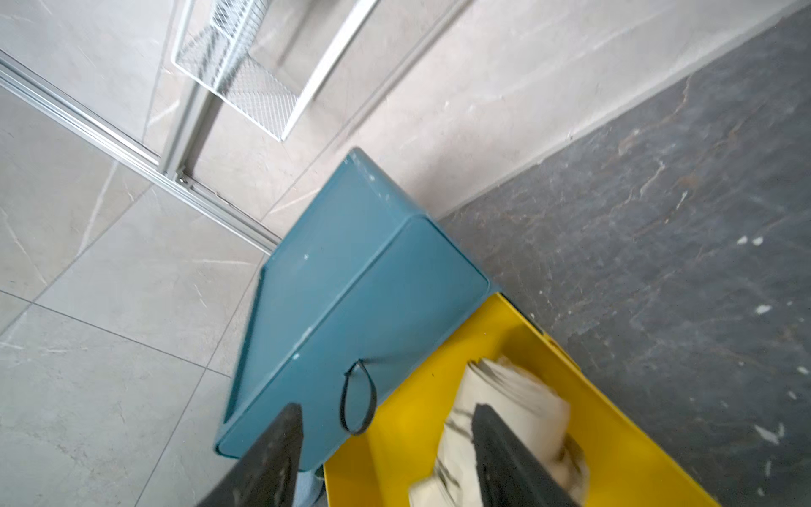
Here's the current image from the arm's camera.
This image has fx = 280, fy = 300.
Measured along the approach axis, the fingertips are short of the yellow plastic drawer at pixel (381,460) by 88 mm.
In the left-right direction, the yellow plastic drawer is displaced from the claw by 14 mm to the left.
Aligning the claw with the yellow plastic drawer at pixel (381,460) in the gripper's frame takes 14 mm to the left and 178 mm down.
